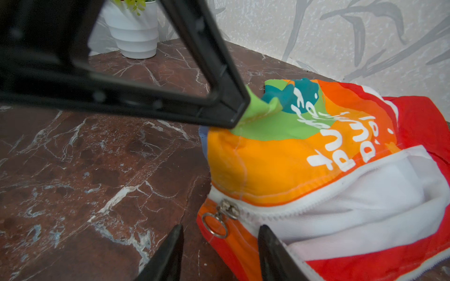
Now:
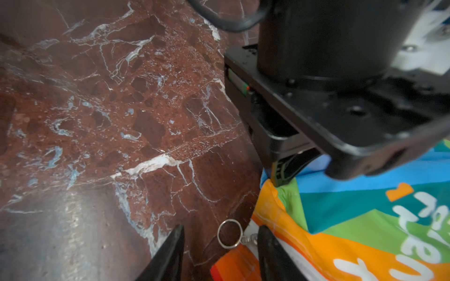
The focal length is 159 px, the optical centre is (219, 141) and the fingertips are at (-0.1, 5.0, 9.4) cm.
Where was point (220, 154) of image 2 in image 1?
[167, 166]
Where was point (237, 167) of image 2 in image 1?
[183, 167]
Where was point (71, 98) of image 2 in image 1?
[34, 189]
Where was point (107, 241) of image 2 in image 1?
[101, 261]
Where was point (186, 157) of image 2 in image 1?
[142, 180]
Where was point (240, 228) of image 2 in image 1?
[199, 201]
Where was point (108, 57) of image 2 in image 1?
[54, 149]
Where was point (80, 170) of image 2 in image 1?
[61, 230]
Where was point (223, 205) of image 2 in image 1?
[181, 194]
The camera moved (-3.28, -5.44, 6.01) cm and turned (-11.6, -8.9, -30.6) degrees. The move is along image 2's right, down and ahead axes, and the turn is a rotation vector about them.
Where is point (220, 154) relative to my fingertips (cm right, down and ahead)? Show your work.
In image 1: (167, 166)
Lens distortion: small
Corrected for the turn = (167, 166) rotated by (11.6, 8.9, 30.6) degrees = (195, 112)
Parallax in y = 112 - 154 = -42 px
Pixels from centre = 112 - 141 = -29 px
Depth = (focal length * move down - pixels from centre * move ahead) / parallax = (159 * (-5.44) - (-29) * 6.01) / (-42) = (-864.96 - (-174.29)) / (-42) = -690.67 / (-42) = 16.4 cm
Right of the camera = (x - centre x) * depth / focal length = (220 - 219) * 16.4 / 159 = 0.1 cm
Down from the camera = (y - centre y) * depth / focal length = (154 - 141) * 16.4 / 159 = 1.3 cm
Offset = (right, down, depth) - fingertips = (0.1, 1.3, 16.4) - (-0.1, 5.0, 9.4) = (0.2, -3.7, 7.0) cm
If I closed now, would that point be between the fingertips? no
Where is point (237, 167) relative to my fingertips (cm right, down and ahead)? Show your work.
In image 1: (183, 167)
Lens distortion: small
Corrected for the turn = (183, 167) rotated by (11.6, 8.9, 30.6) degrees = (208, 121)
Parallax in y = 121 - 167 = -46 px
Pixels from centre = 121 - 141 = -20 px
Depth = (focal length * move down - pixels from centre * move ahead) / parallax = (159 * (-5.44) - (-20) * 6.01) / (-46) = (-864.96 - (-120.2)) / (-46) = -744.76 / (-46) = 16.2 cm
Right of the camera: about 1.8 cm
Down from the camera: about 2.5 cm
Offset = (right, down, depth) - fingertips = (1.8, 2.5, 16.2) - (-0.1, 5.0, 9.4) = (1.9, -2.5, 6.8) cm
If I closed now, would that point be between the fingertips? no
